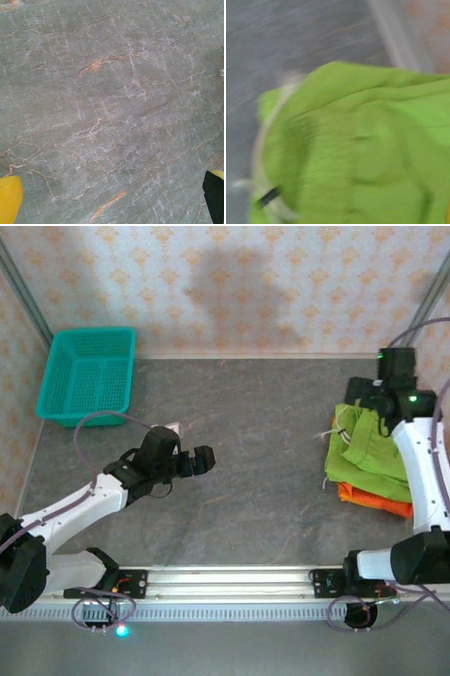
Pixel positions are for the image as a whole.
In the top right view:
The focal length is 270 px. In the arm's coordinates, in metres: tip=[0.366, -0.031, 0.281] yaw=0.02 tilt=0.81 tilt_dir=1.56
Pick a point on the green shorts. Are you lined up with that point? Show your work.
Green shorts: pixel (378, 169)
Spot straight below the gripper: (306, 205)
Error right in the image ~ 0.072 m
Error up in the image ~ 0.033 m
Image right, in the arm's axes = (cos(yaw), sin(yaw)) = (cos(0.02), sin(0.02)) = (1.000, 0.020)
Image up, in the arm's axes = (-sin(yaw), cos(yaw)) = (-0.020, 1.000)
Move = error right * image right + error up * image up = 0.072 * (1.000, 0.020) + 0.033 * (-0.020, 1.000) = (0.071, 0.034) m
Target = tip + move = (0.366, -0.031) + (0.071, 0.034) = (0.437, 0.003) m
Distance to move = sqrt(0.071**2 + 0.034**2) = 0.079 m
Lined up (within 0.02 m)? 0.079 >= 0.02, so no
